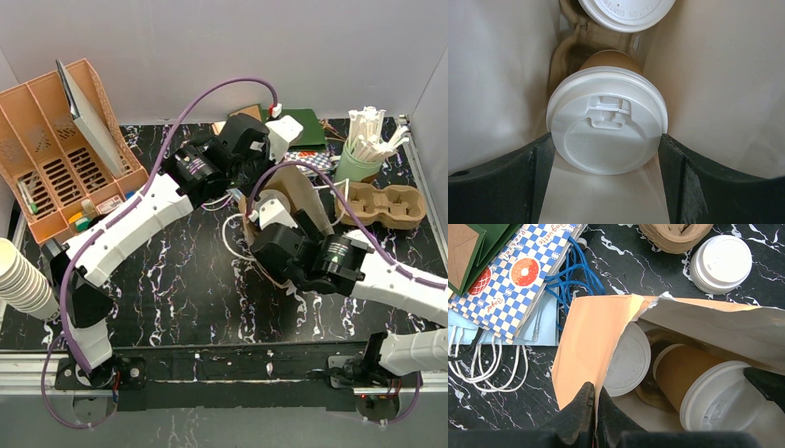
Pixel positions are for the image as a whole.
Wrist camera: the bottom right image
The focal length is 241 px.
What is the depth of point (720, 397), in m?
0.223
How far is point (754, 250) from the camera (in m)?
0.408
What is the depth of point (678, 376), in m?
0.260
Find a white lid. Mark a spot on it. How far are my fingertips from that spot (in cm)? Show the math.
Where the fingertips would meet: pixel (594, 388), depth: about 14.9 cm
White lid: pixel (722, 263), depth: about 37.4 cm
Ahead = object depth - fingertip depth = 37.4 - 14.9 = 22.5 cm
Right of the fingertips: about 19.8 cm
Down from the fingertips: about -16.9 cm
Straight-line distance = sqrt(ahead^2 + right^2 + down^2) = sqrt(22.5^2 + 19.8^2 + (-16.9)^2) = 34.4 cm
